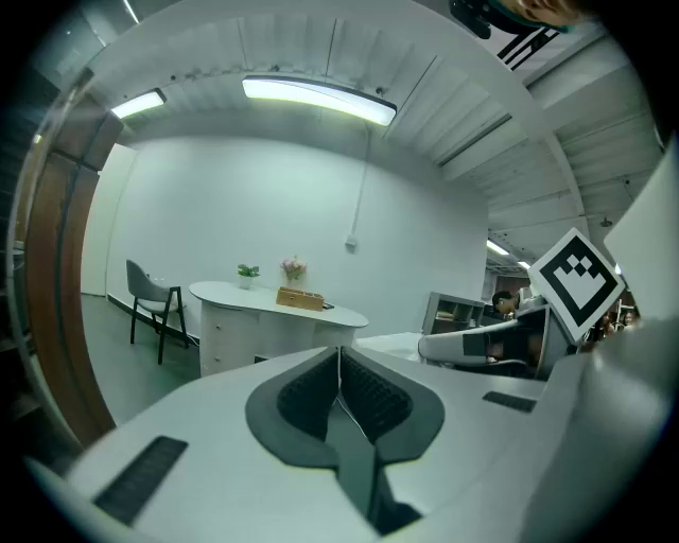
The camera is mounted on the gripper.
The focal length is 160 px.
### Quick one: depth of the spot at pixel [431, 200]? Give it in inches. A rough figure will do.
69

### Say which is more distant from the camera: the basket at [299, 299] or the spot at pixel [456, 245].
spot at pixel [456, 245]

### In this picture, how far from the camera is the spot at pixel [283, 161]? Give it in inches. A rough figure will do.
55

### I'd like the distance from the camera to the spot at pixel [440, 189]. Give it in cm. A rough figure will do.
179

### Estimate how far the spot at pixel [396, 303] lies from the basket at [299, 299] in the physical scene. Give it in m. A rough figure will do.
1.08

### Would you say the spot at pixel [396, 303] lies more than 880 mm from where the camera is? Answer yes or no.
Yes

